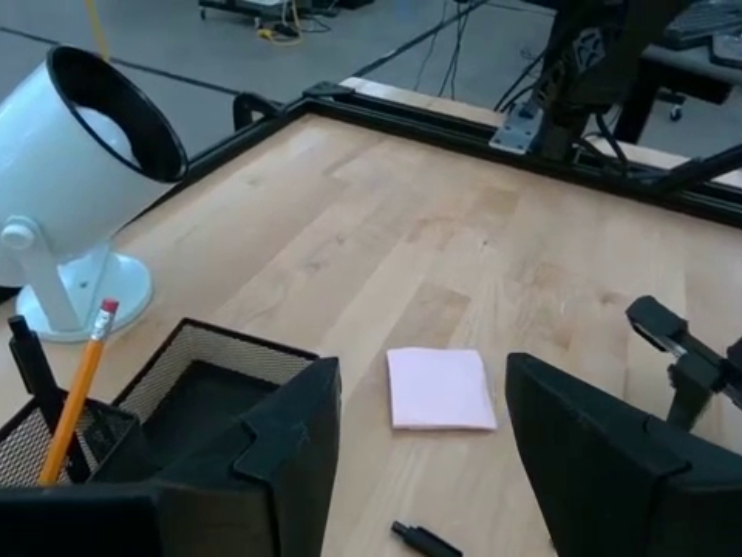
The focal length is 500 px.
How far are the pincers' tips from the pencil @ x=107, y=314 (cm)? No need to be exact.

18

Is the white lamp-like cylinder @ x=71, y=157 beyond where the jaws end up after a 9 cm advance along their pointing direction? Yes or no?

yes

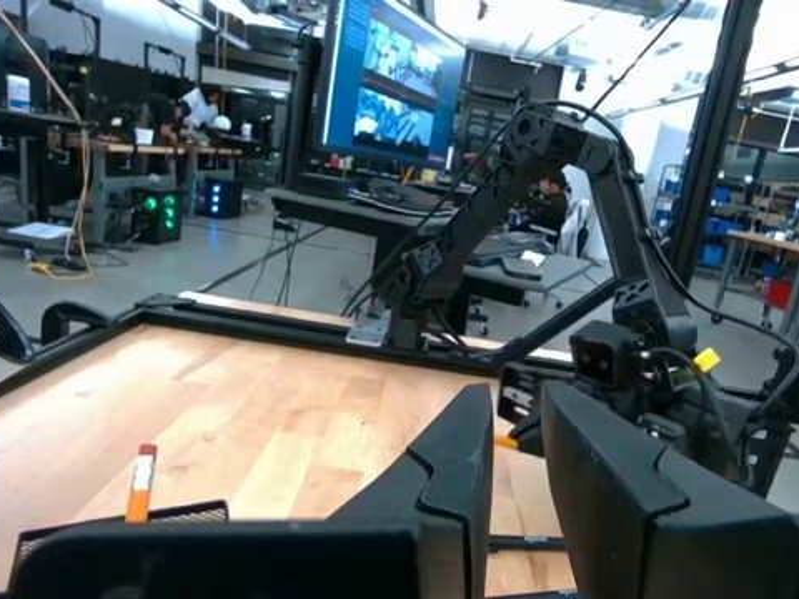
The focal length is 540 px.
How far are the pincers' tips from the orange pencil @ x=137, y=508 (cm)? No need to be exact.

20

